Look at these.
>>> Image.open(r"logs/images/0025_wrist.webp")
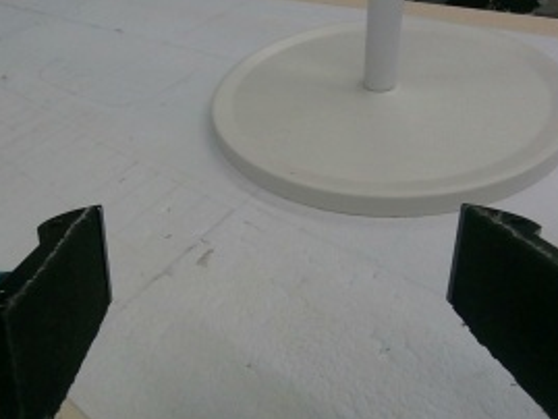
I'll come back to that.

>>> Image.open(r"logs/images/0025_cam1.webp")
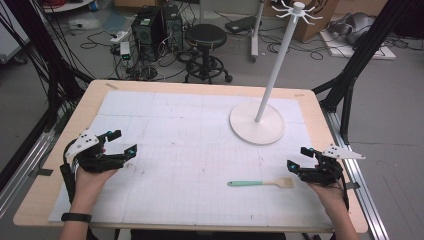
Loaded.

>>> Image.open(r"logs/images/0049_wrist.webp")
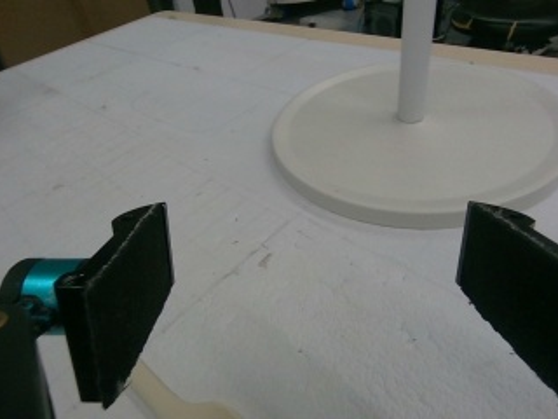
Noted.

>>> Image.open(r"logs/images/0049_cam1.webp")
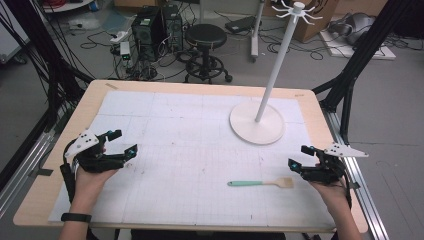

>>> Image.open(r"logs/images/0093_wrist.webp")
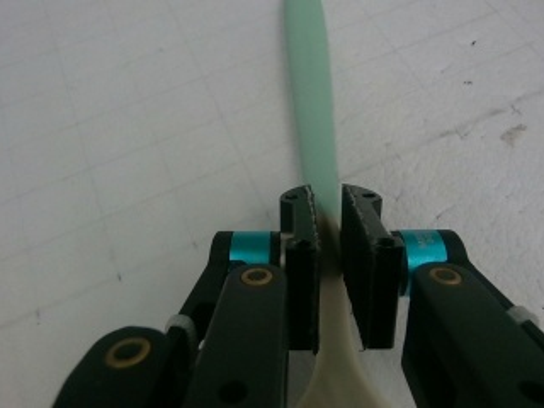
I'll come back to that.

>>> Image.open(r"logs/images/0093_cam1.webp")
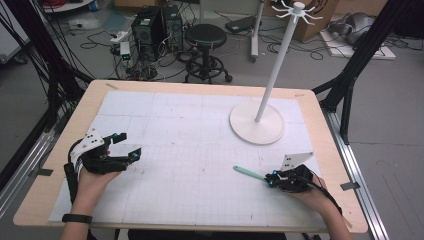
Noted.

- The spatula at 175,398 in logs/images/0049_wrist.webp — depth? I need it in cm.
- The range from the camera to the spatula at 175,398 in logs/images/0049_wrist.webp is 16.1 centimetres.
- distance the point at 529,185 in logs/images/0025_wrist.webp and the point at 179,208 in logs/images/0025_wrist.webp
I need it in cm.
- The direct distance between the point at 529,185 in logs/images/0025_wrist.webp and the point at 179,208 in logs/images/0025_wrist.webp works out to 16.8 centimetres.
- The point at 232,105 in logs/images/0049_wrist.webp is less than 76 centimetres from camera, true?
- Yep.
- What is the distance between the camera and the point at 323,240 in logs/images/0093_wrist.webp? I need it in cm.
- From the lens, the point at 323,240 in logs/images/0093_wrist.webp is about 9.4 centimetres away.
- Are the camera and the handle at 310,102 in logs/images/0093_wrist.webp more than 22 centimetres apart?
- Nope.
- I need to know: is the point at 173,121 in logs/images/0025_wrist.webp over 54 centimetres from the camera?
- Nope.
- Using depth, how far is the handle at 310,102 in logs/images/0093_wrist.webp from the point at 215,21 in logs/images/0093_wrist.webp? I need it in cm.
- A string stretched from the handle at 310,102 in logs/images/0093_wrist.webp to the point at 215,21 in logs/images/0093_wrist.webp would measure 5.6 centimetres.
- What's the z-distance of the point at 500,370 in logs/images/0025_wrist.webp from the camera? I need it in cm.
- The point at 500,370 in logs/images/0025_wrist.webp sits 15.7 centimetres from the camera.
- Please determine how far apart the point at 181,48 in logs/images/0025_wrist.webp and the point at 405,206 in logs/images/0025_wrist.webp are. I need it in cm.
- From the point at 181,48 in logs/images/0025_wrist.webp to the point at 405,206 in logs/images/0025_wrist.webp it is 26.5 centimetres.
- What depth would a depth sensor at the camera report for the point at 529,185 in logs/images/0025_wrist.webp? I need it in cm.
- The distance from the camera to the point at 529,185 in logs/images/0025_wrist.webp comes out to 22.3 centimetres.
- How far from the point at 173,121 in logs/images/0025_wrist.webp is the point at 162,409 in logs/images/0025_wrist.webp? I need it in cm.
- Going straight from the point at 162,409 in logs/images/0025_wrist.webp to the point at 173,121 in logs/images/0025_wrist.webp covers 19.5 centimetres.
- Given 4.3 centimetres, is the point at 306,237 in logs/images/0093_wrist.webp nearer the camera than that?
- Nope.
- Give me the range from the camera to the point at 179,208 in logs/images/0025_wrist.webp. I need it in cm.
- The point at 179,208 in logs/images/0025_wrist.webp has a depth from the camera of 22.9 centimetres.
